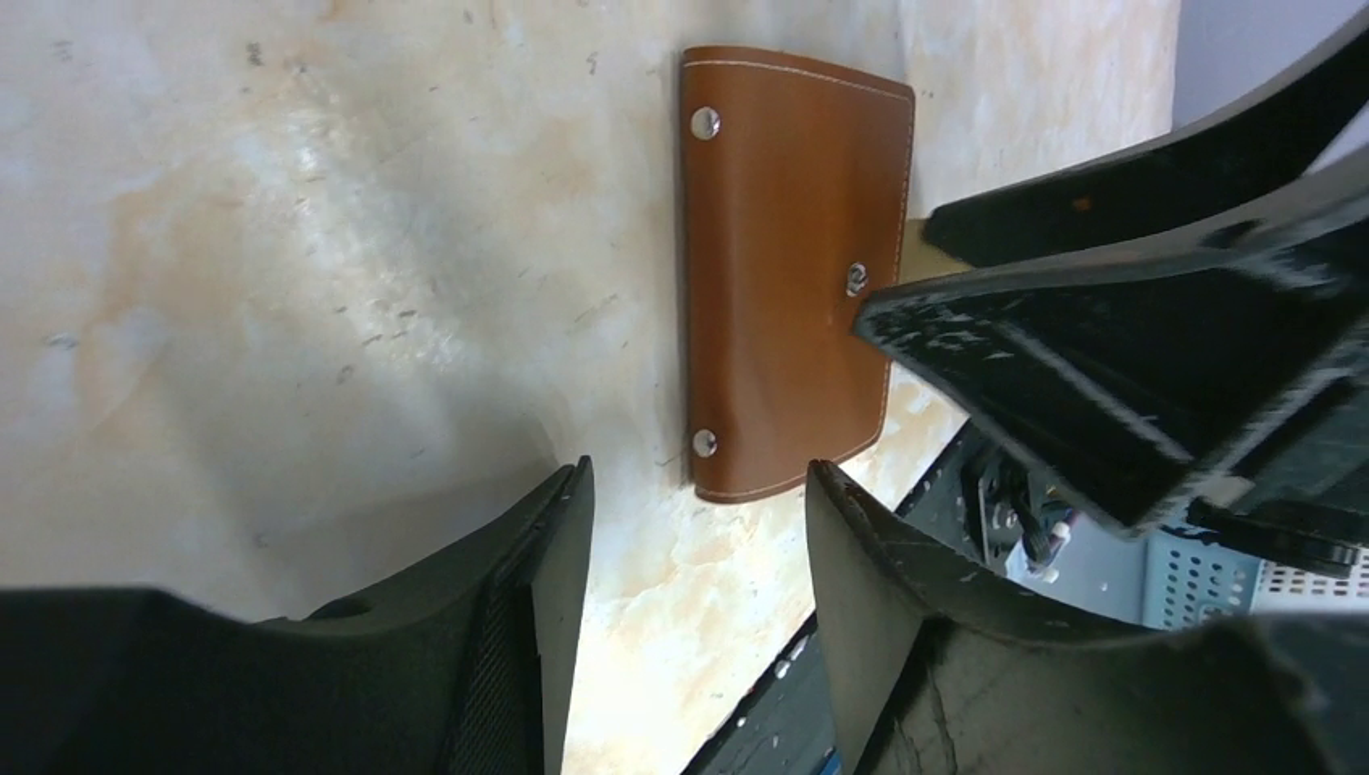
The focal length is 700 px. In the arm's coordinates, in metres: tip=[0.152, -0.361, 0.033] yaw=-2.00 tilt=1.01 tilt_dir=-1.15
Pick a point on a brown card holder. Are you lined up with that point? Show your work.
Brown card holder: at (796, 125)
Where the gripper would land if lowered vertically: (626, 457)
Gap right in the picture ≈ 0.038 m
Gap up in the picture ≈ 0.078 m
Picture right, in the arm's axes = (cos(yaw), sin(yaw)) = (cos(-2.00), sin(-2.00)) = (-0.416, -0.909)
Picture up, in the arm's axes = (-sin(yaw), cos(yaw)) = (0.909, -0.416)
Move = gap right × picture right + gap up × picture up = 0.038 × (-0.416, -0.909) + 0.078 × (0.909, -0.416) = (0.055, -0.067) m
Target = tip + move = (0.152, -0.361) + (0.055, -0.067) = (0.207, -0.428) m
Length of the move = √(0.055² + (-0.067)²) = 0.087 m
Lined up (within 0.02 m)? 0.087 ≥ 0.02, so no
